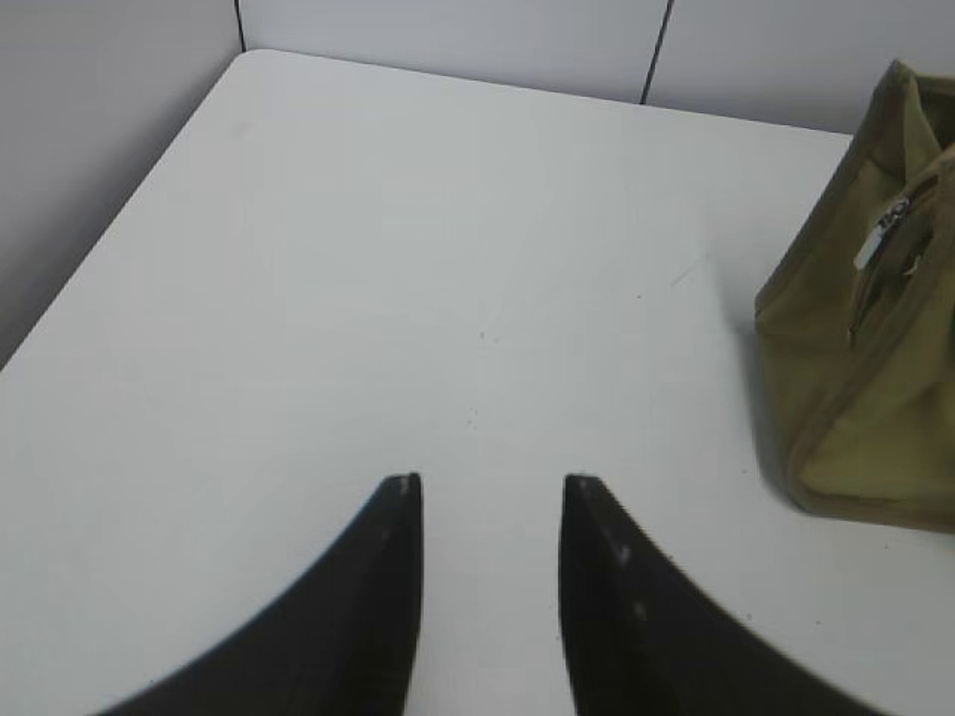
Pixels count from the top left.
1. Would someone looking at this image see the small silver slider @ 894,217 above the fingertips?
Yes.
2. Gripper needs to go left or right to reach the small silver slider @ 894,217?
Right.
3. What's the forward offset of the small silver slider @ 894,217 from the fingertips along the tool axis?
~24.4 cm.
